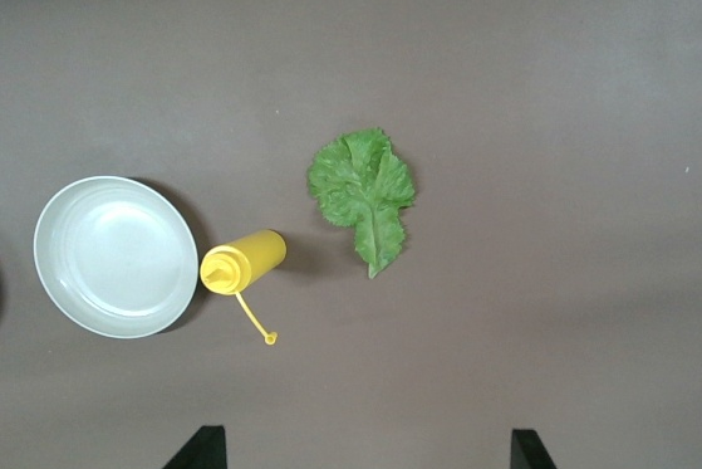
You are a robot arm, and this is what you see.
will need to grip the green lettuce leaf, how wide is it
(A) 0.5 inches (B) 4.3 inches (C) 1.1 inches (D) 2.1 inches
B
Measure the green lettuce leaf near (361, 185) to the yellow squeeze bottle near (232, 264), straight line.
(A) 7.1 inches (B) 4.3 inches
A
